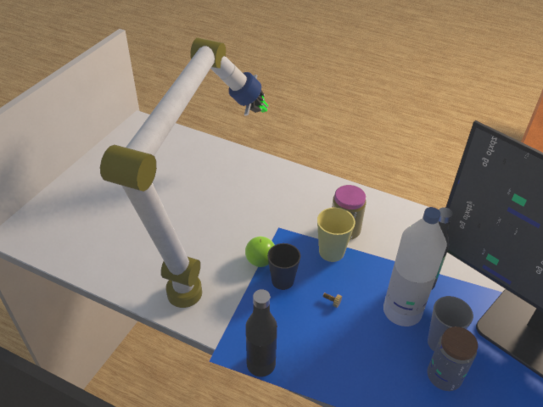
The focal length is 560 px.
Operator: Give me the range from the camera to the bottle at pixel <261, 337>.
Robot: 104.1 centimetres.
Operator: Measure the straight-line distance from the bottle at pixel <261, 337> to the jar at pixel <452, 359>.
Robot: Straight line: 36.0 centimetres.
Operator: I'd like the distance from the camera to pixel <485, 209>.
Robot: Roughly 113.5 centimetres.
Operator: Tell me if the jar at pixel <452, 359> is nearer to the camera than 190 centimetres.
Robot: yes
